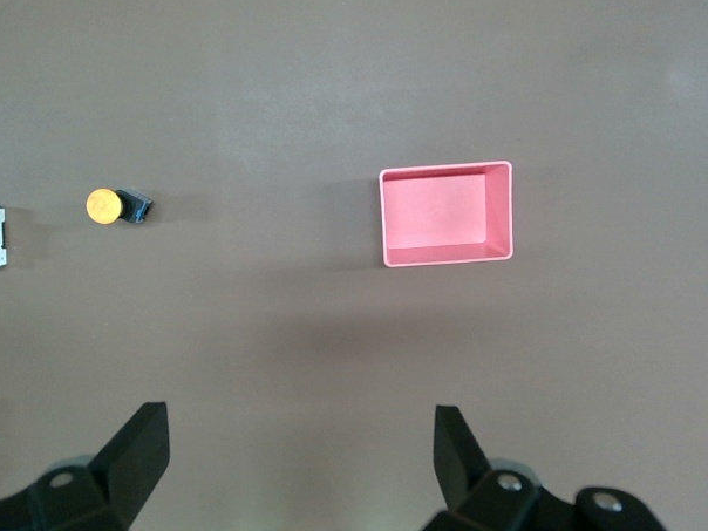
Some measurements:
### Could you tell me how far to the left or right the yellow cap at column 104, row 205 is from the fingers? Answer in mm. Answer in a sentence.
The lateral move that lines the hand up with the yellow cap at column 104, row 205 is 239 mm left.

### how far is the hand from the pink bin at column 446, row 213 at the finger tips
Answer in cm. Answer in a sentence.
Distance from the claw tips to the pink bin at column 446, row 213 is estimated at 44.3 cm.

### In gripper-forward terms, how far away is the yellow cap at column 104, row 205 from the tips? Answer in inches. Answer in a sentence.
The forward distance from the fingertips along the gripper's axis to the yellow cap at column 104, row 205 is 13.5 in.

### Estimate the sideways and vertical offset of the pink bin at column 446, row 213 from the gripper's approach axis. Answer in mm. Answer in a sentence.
To line the gripper up with the pink bin at column 446, row 213 in its own frame, it should move 152 mm right and 59 mm up.

